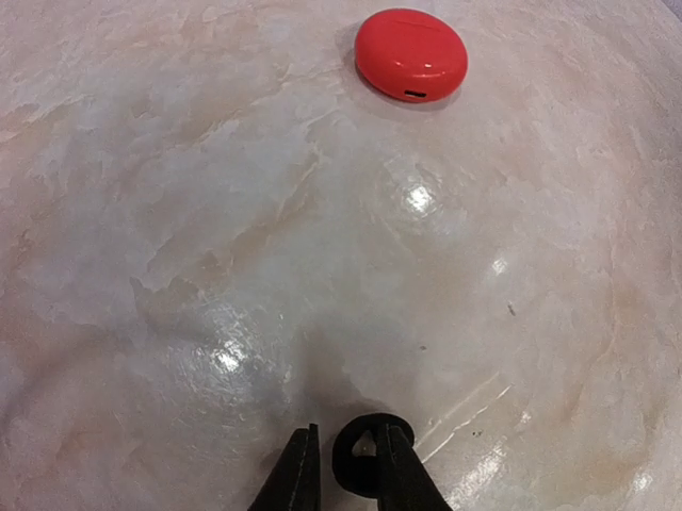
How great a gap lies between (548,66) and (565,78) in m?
0.01

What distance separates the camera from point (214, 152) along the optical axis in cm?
12.9

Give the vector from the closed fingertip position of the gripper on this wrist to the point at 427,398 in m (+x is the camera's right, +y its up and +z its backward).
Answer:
(0.026, 0.005, -0.019)

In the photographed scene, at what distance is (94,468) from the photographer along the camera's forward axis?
0.299 feet

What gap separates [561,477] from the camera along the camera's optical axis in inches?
4.30

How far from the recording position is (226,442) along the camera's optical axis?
102 millimetres

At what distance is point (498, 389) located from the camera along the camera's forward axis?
117 millimetres

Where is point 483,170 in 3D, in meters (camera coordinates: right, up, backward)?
(0.057, 0.034, -0.142)

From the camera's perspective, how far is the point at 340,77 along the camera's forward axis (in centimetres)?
14.7

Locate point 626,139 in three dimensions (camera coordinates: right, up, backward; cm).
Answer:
(16.4, 6.7, -16.7)

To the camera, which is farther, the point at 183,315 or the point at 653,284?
the point at 653,284

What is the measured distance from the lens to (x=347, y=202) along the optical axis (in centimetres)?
13.0

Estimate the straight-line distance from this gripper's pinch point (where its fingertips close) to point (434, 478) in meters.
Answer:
0.04

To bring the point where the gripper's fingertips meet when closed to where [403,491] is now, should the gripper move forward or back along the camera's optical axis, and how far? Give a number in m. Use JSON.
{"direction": "back", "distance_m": 0.031}

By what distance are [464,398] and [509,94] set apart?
14.0cm

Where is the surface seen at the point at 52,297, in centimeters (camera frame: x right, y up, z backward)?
(-10.2, -1.5, -10.5)

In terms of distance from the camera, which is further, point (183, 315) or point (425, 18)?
point (425, 18)

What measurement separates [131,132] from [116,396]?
3.88 inches

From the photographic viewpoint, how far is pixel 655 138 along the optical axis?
0.17m

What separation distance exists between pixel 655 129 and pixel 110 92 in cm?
31.3

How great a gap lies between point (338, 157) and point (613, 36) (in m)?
0.27

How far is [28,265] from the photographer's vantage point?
0.11 m

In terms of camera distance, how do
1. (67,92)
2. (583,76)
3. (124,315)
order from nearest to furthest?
(124,315)
(67,92)
(583,76)

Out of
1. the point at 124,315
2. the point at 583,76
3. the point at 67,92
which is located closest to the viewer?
the point at 124,315

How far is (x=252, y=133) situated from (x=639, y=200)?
0.19 meters

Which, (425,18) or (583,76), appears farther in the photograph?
(583,76)

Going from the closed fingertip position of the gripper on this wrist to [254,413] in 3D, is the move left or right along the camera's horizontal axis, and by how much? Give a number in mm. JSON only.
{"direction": "left", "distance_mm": 28}
